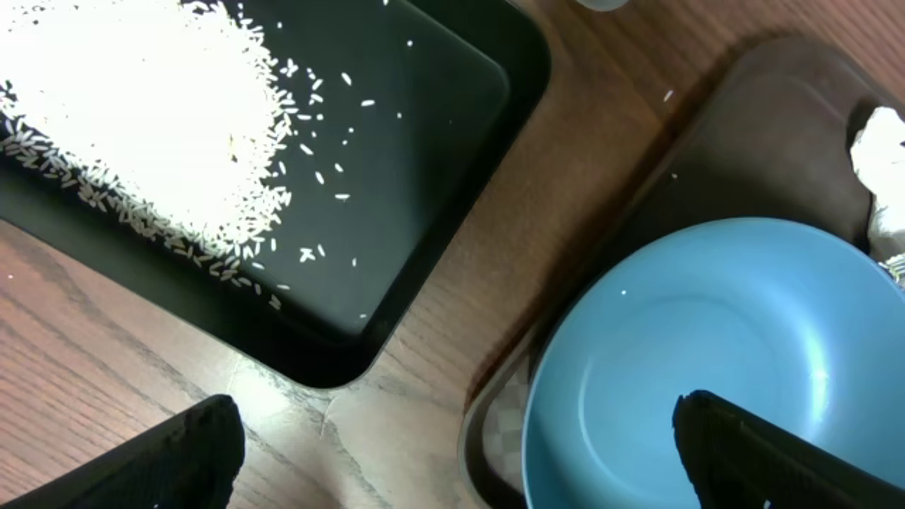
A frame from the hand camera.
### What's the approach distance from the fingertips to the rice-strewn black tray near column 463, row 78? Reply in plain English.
I'd say 17.3 cm.

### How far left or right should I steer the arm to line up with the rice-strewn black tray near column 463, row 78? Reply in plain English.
Estimate: 0.4 cm to the right.

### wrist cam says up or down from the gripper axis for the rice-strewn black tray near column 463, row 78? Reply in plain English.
Shift up, then it points at the rice-strewn black tray near column 463, row 78.

